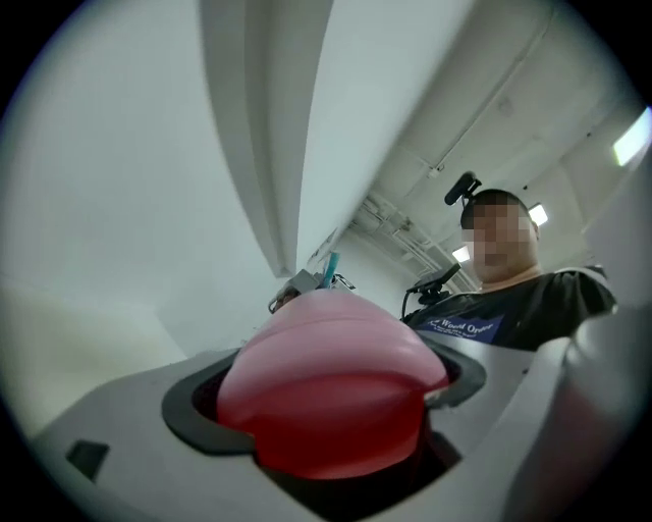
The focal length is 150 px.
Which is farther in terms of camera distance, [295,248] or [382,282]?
[382,282]

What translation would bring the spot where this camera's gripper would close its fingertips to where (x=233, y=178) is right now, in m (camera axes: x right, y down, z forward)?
(-0.321, -0.318, 0.318)

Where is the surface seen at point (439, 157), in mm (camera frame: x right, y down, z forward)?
(1165, -1070, 1242)

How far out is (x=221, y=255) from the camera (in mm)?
629

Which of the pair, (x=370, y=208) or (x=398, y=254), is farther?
(x=398, y=254)

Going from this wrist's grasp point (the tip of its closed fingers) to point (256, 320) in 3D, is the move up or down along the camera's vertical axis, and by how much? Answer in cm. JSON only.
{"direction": "down", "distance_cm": 80.6}

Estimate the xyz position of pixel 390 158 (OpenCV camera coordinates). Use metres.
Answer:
(0.767, -1.250, 1.644)

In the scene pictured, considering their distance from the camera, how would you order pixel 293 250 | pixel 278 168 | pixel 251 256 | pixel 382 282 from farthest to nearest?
pixel 382 282, pixel 293 250, pixel 251 256, pixel 278 168

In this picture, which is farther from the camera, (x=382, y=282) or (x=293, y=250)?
(x=382, y=282)

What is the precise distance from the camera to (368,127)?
580mm

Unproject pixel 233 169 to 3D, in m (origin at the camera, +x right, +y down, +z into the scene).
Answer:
(-0.302, -0.283, 0.404)

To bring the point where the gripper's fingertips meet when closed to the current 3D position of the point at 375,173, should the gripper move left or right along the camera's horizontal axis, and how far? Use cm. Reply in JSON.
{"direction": "right", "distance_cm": 50.9}

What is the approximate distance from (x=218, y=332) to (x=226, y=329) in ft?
0.43

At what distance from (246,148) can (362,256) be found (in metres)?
2.68

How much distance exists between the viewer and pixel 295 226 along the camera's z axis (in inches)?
30.31

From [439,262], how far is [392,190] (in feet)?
5.45

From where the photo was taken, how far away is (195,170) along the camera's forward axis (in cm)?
29.3

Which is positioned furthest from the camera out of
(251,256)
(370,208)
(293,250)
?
(370,208)

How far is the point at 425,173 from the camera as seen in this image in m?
1.52

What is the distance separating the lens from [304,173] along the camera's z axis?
0.46 meters

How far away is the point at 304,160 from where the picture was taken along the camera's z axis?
0.41 m

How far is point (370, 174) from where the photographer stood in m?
1.36

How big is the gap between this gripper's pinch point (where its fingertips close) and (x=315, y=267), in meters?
2.53

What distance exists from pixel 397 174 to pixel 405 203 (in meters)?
0.55

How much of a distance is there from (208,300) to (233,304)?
0.39 meters

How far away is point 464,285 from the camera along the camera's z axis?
7.030ft

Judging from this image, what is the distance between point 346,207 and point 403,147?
0.94 m
